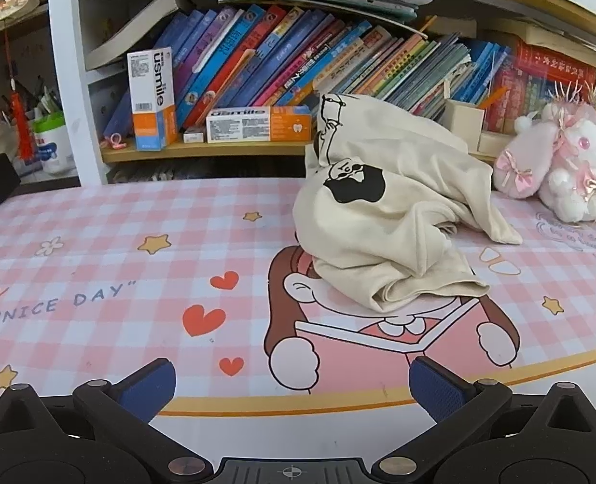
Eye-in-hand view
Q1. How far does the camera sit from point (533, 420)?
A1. Around 6.5 centimeters

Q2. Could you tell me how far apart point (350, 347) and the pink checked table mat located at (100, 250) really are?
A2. Around 26.7 centimeters

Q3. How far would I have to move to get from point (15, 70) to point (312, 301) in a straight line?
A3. Around 85.5 centimeters

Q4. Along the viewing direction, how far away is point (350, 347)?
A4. Around 24.3 centimeters

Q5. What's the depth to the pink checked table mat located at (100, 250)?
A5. Around 33.5 centimeters

